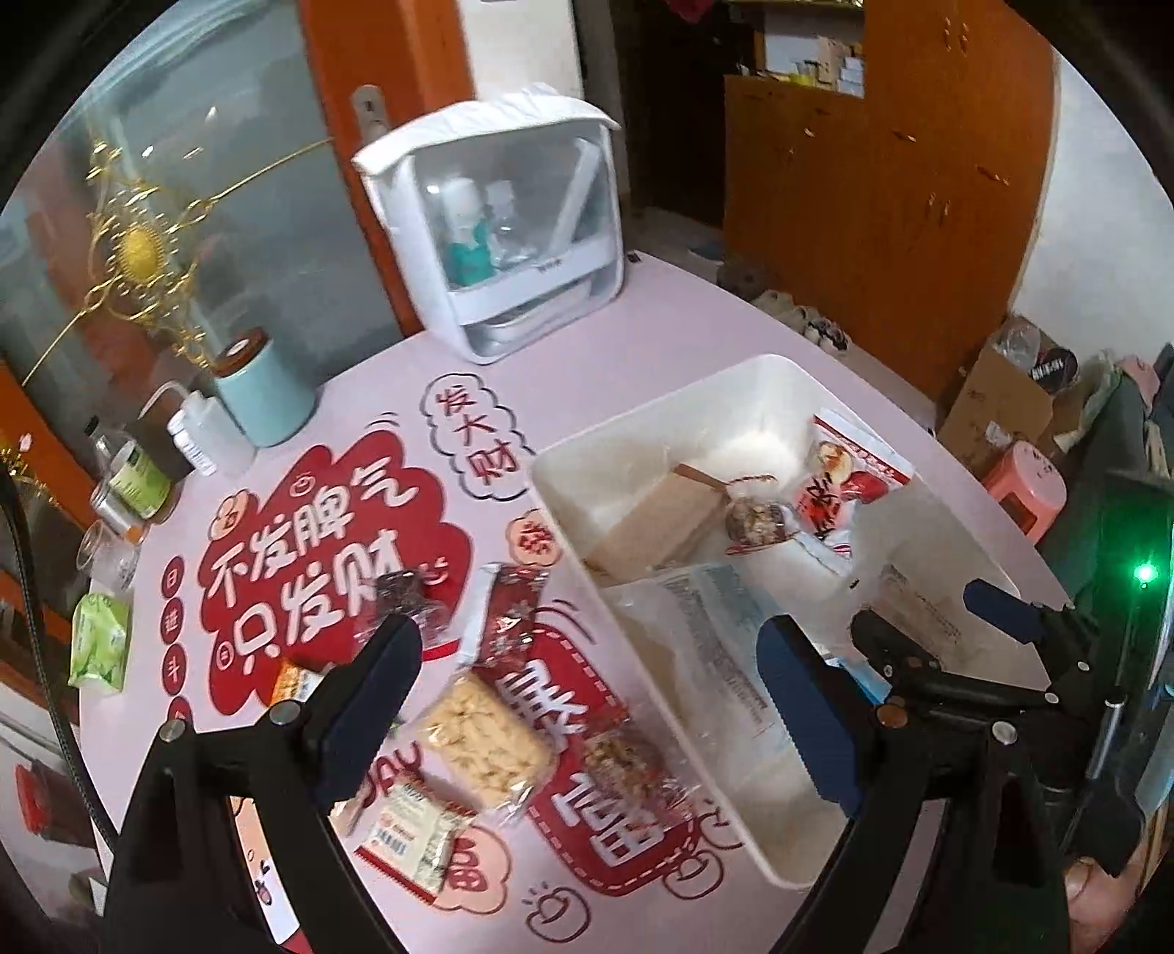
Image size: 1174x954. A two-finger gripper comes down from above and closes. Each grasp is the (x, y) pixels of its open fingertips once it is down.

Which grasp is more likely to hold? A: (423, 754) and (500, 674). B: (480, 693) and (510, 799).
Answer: A

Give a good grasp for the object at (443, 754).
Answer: [[456, 784], [533, 705]]

